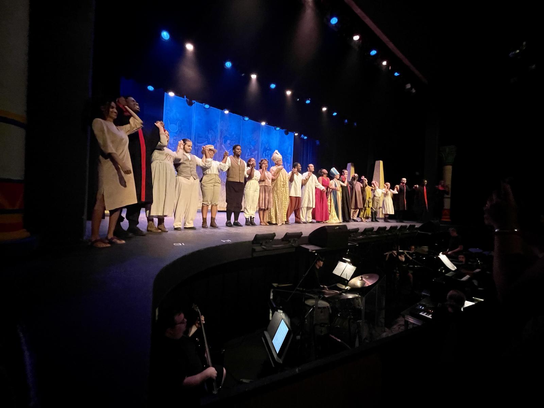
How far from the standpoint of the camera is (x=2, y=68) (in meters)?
2.02

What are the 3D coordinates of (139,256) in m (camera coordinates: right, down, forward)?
(-1.19, 0.47, 2.36)

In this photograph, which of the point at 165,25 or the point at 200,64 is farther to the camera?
the point at 200,64

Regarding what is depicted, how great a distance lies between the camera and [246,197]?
5.55 meters

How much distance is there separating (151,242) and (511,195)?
124 inches

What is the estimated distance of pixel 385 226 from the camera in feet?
22.2

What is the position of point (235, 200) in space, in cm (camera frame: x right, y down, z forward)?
(-74, -6, 523)

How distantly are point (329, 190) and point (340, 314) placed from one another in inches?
177

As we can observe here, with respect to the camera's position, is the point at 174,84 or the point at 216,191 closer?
the point at 216,191

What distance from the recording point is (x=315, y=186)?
7.17m

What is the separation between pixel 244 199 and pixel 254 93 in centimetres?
401

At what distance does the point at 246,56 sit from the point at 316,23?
2.16m

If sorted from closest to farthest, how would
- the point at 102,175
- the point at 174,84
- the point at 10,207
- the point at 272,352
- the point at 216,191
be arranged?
the point at 10,207, the point at 102,175, the point at 272,352, the point at 216,191, the point at 174,84

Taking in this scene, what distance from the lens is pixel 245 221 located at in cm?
598

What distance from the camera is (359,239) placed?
5289 millimetres

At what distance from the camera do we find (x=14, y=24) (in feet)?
6.86

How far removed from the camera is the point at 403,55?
833 cm

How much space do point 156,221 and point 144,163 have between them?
9.77 feet

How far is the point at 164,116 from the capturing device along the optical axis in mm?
7332

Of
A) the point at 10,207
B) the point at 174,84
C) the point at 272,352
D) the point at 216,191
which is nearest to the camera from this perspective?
the point at 10,207

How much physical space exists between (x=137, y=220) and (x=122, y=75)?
11.9ft

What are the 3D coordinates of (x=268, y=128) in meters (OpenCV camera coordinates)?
(-0.14, -2.89, 10.05)

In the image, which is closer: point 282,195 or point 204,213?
point 204,213
